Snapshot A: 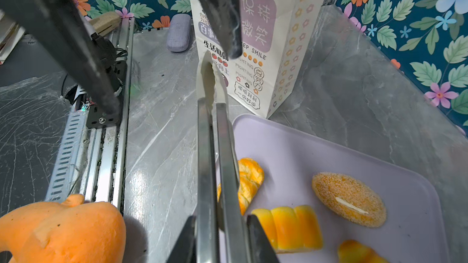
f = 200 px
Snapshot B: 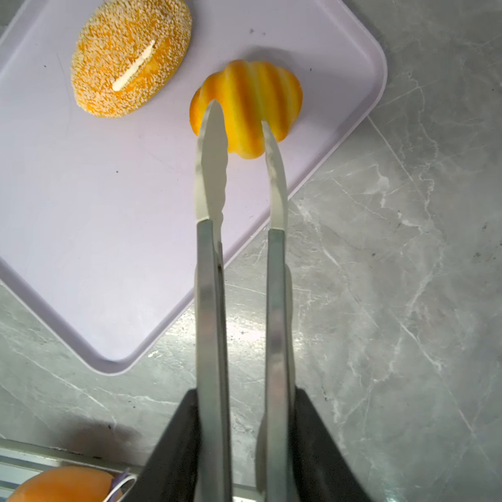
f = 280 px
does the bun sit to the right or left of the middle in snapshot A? right
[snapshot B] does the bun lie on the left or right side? left
